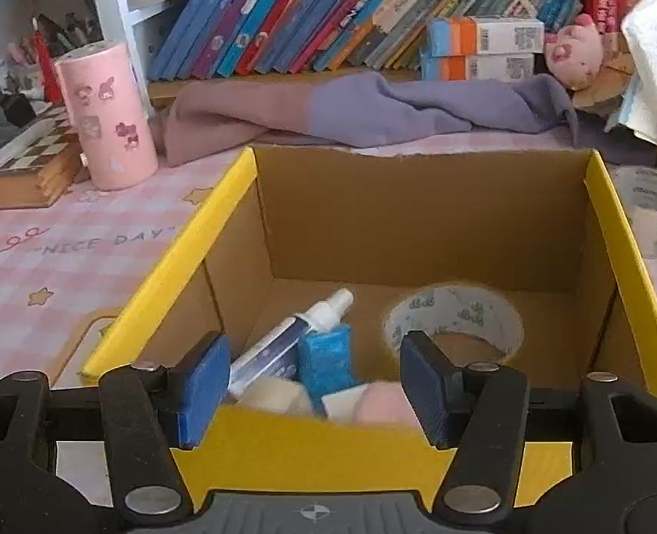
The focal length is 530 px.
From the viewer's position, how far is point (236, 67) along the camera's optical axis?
0.739 m

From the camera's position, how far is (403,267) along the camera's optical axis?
0.393 m

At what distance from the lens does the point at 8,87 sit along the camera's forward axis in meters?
0.888

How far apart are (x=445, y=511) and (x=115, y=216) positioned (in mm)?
544

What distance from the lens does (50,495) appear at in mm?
55

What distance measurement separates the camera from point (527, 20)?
589 mm

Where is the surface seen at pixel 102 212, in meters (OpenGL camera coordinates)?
(-0.244, 0.056, -0.552)

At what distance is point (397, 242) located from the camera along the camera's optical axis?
1.246 feet

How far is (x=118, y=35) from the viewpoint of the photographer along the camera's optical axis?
647 mm

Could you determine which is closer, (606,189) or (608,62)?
(606,189)

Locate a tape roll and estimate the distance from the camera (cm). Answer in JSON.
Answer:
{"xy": [451, 322], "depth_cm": 35.3}

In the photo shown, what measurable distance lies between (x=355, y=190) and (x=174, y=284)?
14.7 centimetres

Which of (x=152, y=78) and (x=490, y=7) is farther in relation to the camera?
(x=152, y=78)

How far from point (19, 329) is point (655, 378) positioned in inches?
17.69

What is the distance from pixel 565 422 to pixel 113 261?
0.460 m

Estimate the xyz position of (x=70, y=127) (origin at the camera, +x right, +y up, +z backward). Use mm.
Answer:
(-350, 184, -661)

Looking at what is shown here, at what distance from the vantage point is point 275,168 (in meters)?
0.367

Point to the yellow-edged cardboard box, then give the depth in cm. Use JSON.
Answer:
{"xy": [606, 224], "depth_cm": 27.3}
